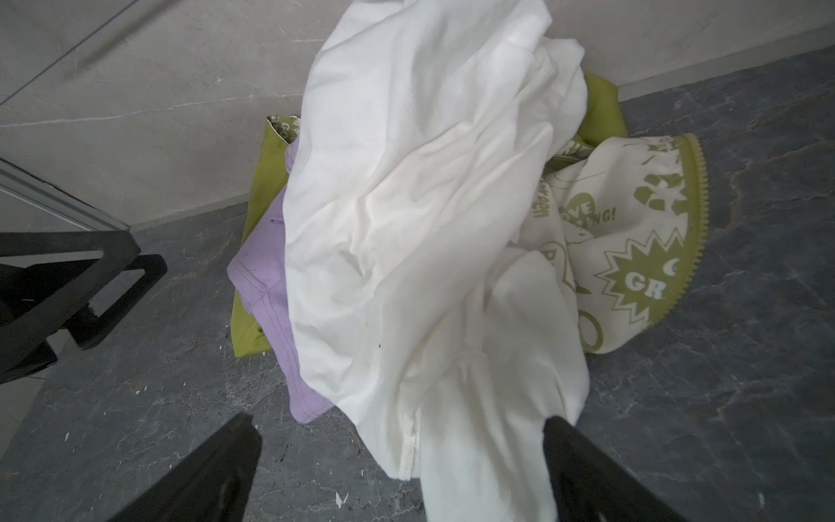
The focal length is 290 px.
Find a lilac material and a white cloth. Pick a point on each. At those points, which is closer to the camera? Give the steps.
Lilac material: at (256, 267), depth ≈ 28.4 cm
White cloth: at (433, 318), depth ≈ 16.2 cm
Depths: 16.2 < 28.4
Answer: white cloth
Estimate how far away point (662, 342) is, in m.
0.193
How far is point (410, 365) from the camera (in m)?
0.163
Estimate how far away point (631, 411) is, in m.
0.185
